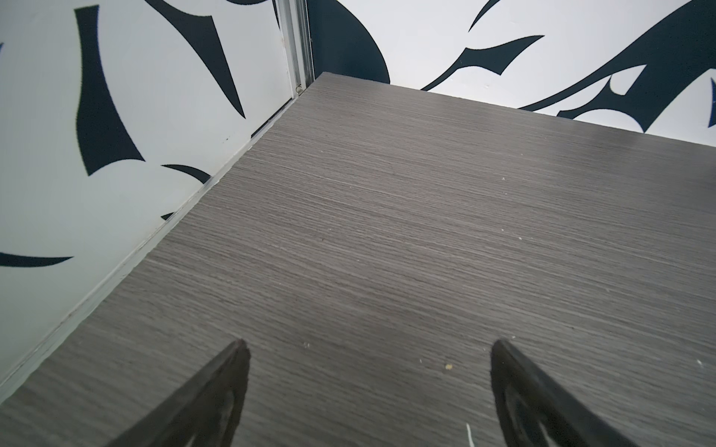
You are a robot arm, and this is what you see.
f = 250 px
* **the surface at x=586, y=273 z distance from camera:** 20cm
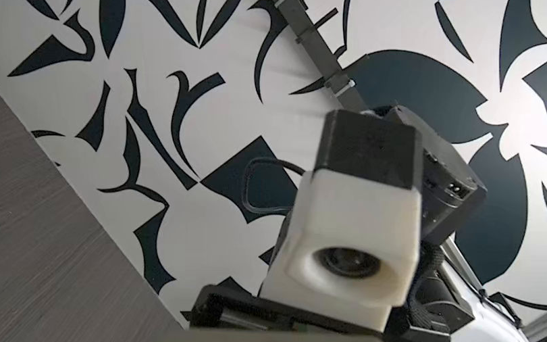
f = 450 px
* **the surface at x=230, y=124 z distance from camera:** 76cm
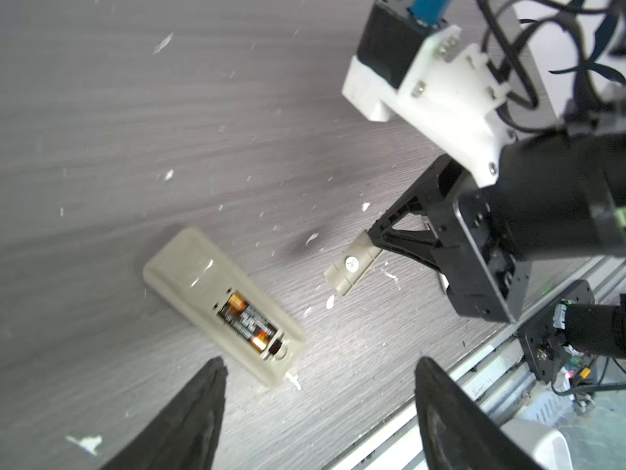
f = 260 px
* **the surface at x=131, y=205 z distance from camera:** 21cm
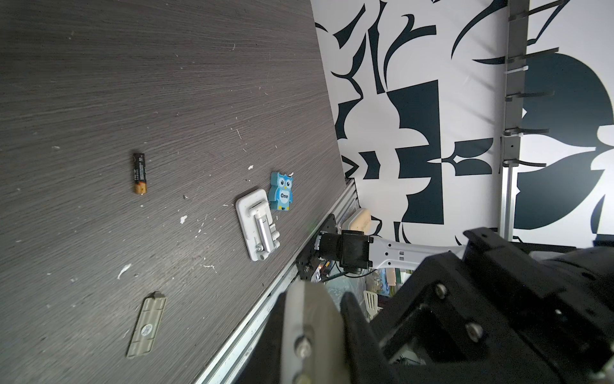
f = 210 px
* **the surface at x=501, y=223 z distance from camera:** 61cm
